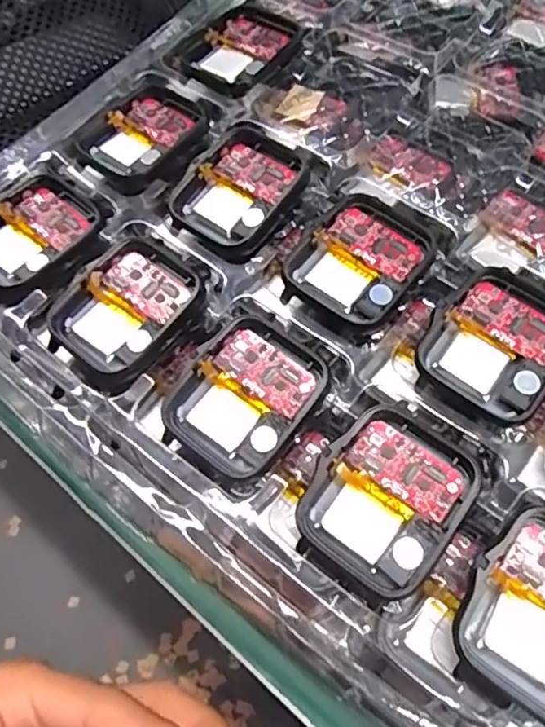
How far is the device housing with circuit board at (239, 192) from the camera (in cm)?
20.4
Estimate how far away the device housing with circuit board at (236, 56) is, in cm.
23.9
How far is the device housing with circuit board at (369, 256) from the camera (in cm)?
18.9
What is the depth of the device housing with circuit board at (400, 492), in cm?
15.4
